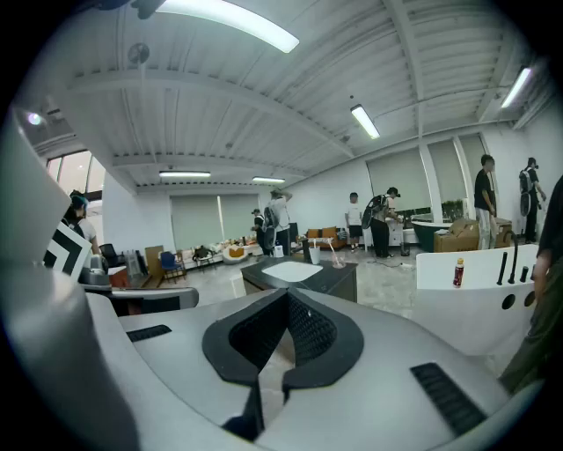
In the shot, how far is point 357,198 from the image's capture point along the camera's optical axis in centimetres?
354.5

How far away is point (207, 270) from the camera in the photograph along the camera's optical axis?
11.739ft

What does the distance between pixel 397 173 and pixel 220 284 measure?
5.22 meters

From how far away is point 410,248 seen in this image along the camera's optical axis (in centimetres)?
248.6

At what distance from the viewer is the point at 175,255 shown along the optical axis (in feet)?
11.65

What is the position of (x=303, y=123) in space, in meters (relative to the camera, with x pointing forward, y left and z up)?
(1.923, -0.250, 1.717)

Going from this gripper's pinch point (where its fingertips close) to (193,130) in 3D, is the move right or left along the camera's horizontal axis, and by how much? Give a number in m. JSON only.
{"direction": "left", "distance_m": 1.625}

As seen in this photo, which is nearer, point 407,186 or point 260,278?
point 260,278

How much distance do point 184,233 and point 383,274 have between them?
219.20 inches

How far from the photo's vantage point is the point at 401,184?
2.86 m

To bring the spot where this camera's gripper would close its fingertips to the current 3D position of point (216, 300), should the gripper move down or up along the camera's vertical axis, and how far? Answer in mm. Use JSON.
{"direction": "down", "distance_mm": 1196}

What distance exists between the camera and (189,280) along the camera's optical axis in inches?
110.86

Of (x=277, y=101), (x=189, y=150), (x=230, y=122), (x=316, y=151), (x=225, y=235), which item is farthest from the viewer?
(x=225, y=235)

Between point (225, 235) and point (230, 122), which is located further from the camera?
point (225, 235)

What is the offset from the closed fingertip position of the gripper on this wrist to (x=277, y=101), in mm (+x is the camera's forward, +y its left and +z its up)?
(1460, 154, 1907)

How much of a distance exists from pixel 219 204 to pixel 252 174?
5.617 ft

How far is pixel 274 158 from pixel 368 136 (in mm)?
2525

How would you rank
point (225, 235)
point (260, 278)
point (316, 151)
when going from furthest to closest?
point (225, 235)
point (316, 151)
point (260, 278)

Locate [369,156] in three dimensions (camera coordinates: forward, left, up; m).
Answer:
(3.303, -2.407, 2.031)

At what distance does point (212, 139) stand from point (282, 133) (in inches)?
55.24

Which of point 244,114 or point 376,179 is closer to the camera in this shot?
point 244,114

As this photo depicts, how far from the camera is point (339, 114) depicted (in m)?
1.92

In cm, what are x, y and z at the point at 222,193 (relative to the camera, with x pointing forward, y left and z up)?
(475.0, 255.7, 123.2)

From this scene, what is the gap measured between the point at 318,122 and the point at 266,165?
6.424 feet

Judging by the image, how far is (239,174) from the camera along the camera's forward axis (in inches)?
164.46

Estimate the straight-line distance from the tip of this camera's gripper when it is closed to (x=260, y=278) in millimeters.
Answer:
794

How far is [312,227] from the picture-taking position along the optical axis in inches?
199.54
